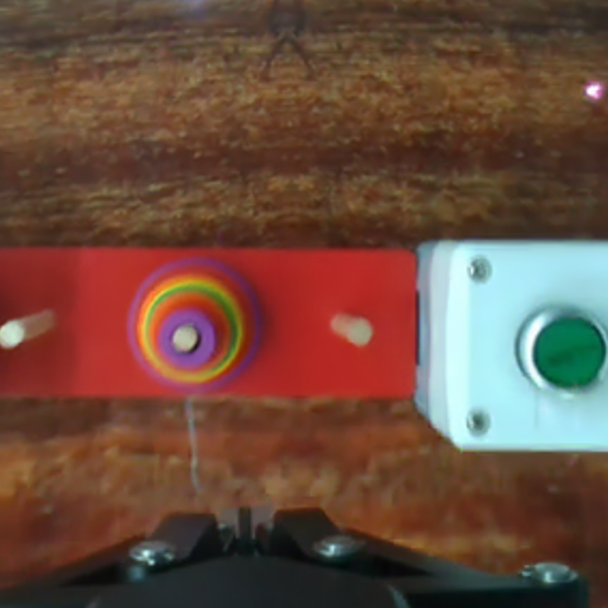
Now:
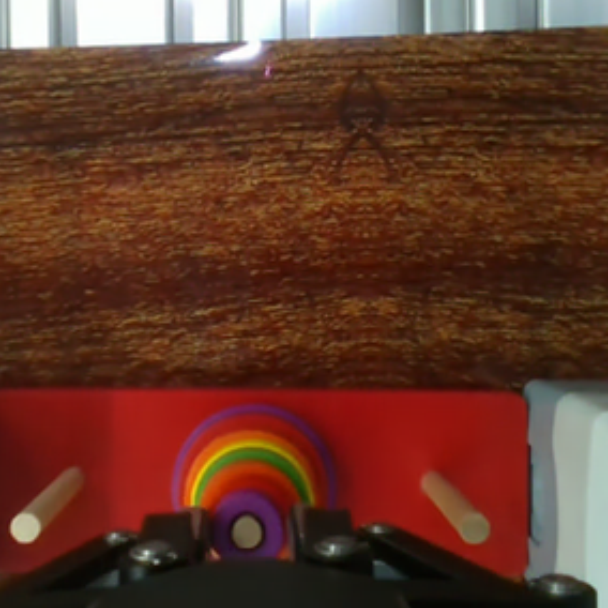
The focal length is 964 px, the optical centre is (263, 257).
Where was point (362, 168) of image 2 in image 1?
[287, 68]
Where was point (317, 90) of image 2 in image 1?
[251, 2]
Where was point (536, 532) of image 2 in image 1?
[420, 358]
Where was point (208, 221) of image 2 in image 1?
[160, 112]
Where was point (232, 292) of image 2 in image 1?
[179, 171]
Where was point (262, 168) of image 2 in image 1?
[204, 67]
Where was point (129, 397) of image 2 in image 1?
[94, 253]
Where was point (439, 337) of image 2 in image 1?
[349, 208]
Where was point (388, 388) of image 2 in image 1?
[307, 250]
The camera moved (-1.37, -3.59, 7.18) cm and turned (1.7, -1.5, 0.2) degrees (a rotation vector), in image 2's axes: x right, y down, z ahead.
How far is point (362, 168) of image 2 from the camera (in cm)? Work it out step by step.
Same point in image 1: (287, 68)
Lens distortion: small
Corrected for the turn = (287, 68) rotated by (-1.7, 1.5, -0.2) degrees = (311, 97)
Shift in y = 97 - 168 = -71 px
Pixels from centre = 97 - 257 = -160 px
Depth = (focal length * move down - pixels from centre * move ahead) / shift = (964 * (-3.59) - (-160) * 7.18) / (-71) = (-3460.76 - (-1148.8)) / (-71) = -2311.96 / (-71) = 32.6 cm
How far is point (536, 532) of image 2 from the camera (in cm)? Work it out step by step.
Same point in image 1: (420, 358)
Lens distortion: small
Corrected for the turn = (420, 358) rotated by (-1.7, 1.5, -0.2) degrees = (447, 387)
Shift in y = 387 - 532 = -145 px
Pixels from centre = 387 - 257 = 130 px
Depth = (focal length * move down - pixels from centre * move ahead) / shift = (964 * (-3.59) - 130 * 7.18) / (-145) = (-3460.76 - 933.4) / (-145) = -4394.16 / (-145) = 30.3 cm
